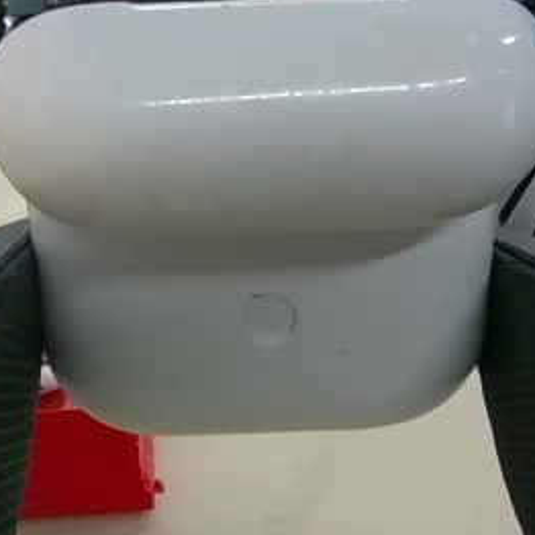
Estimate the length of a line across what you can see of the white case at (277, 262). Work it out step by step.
Real size ≈ 4.6 cm
Edges: (267, 2), (284, 429)
Apparent size = √((284 - 267)² + (429 - 2)²) = 427 px
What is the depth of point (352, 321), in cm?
8.3
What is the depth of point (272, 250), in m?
0.081
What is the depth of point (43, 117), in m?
0.074
